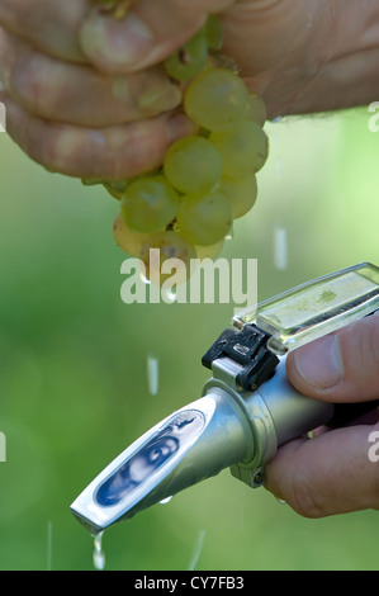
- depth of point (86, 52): 13.2 inches
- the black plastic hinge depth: 14.7 inches
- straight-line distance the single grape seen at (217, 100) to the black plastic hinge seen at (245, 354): 2.7 inches
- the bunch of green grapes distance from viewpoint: 13.5 inches
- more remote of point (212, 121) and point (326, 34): point (326, 34)
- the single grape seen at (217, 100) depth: 13.4 inches
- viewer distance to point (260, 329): 14.9 inches
